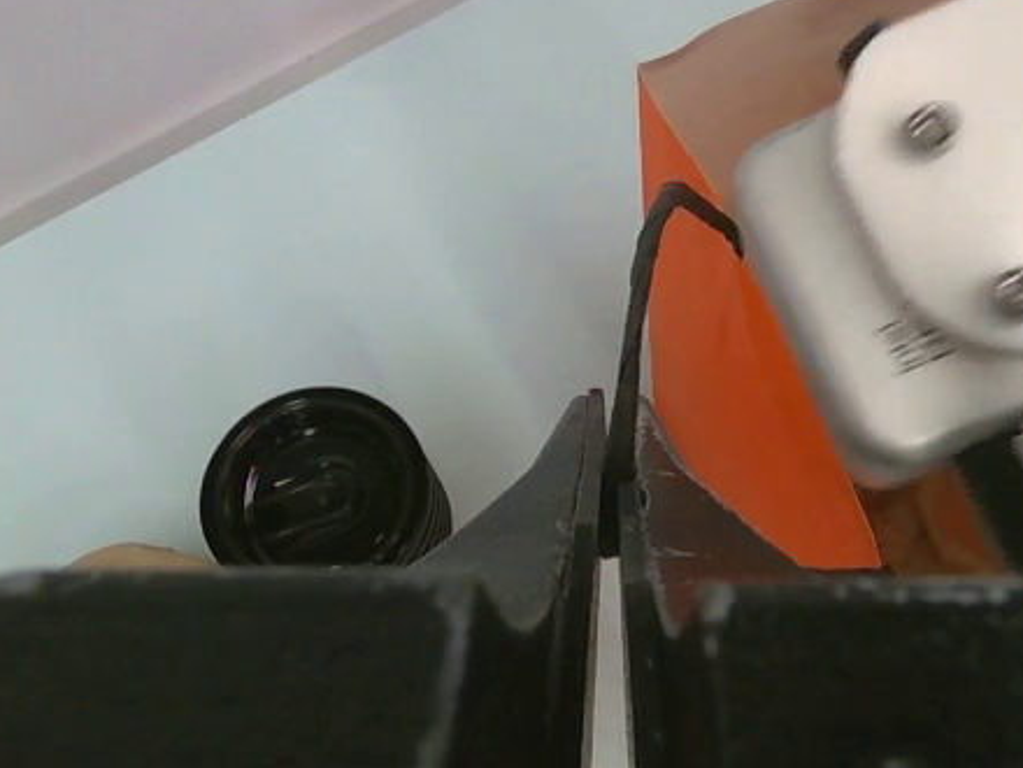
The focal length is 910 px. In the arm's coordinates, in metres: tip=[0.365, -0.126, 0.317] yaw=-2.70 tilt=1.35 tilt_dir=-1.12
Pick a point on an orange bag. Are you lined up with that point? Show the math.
Orange bag: pixel (707, 77)
Where the gripper would land if lowered vertically: (670, 642)
Error right in the image ≈ 0.023 m
Error up in the image ≈ 0.112 m
Image right, in the arm's axes = (cos(yaw), sin(yaw)) = (cos(-2.70), sin(-2.70)) = (-0.904, -0.427)
Image up, in the arm's axes = (-sin(yaw), cos(yaw)) = (0.427, -0.904)
Move = error right × image right + error up × image up = 0.023 × (-0.904, -0.427) + 0.112 × (0.427, -0.904) = (0.027, -0.111) m
Goal = tip + move = (0.365, -0.126) + (0.027, -0.111) = (0.392, -0.237) m
Distance to move = √(0.027² + (-0.111)²) = 0.114 m
Lined up (within 0.02 m)? 0.114 ≥ 0.02, so no
